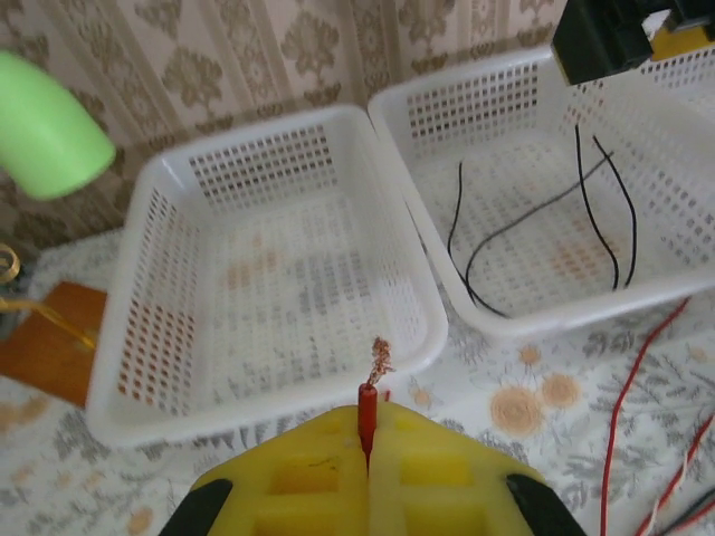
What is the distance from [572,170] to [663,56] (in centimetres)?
18.3

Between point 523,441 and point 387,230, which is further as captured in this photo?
point 387,230

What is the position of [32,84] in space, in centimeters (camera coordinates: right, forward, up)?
(-24.9, 32.7, 14.0)

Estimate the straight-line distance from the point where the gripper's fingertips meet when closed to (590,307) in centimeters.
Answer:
24.7

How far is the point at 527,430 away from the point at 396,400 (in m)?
0.110

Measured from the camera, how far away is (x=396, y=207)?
0.383 m

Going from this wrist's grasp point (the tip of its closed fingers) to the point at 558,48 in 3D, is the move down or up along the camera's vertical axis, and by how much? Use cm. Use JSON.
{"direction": "up", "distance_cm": 18.7}

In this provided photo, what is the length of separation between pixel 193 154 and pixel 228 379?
26.3 cm

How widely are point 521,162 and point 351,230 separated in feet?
0.749

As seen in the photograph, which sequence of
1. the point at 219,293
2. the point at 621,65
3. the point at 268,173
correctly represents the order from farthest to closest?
the point at 268,173
the point at 219,293
the point at 621,65

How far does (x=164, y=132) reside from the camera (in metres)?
0.536

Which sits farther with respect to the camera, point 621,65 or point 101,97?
point 101,97

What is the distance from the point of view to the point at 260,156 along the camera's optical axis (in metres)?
0.520

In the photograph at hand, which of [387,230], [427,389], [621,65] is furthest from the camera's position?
[387,230]

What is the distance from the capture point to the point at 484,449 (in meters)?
0.072

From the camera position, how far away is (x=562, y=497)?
314 mm

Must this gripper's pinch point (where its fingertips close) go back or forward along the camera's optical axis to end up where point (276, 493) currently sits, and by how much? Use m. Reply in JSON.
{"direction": "back", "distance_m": 0.029}

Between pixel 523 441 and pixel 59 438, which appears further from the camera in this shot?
pixel 59 438

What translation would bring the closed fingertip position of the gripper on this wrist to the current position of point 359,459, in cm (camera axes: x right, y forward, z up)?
(-0.2, -2.4, 0.4)

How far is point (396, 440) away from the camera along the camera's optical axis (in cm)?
7.5

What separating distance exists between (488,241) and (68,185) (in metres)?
0.399

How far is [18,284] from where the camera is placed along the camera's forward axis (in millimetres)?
593

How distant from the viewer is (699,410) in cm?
33.5

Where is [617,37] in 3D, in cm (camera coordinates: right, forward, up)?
(15.3, 25.8, 13.9)

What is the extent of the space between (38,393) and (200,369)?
0.185 m

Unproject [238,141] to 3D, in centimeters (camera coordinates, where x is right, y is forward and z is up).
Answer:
(-14.3, 50.4, 14.8)

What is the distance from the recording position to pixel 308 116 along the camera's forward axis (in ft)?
1.644
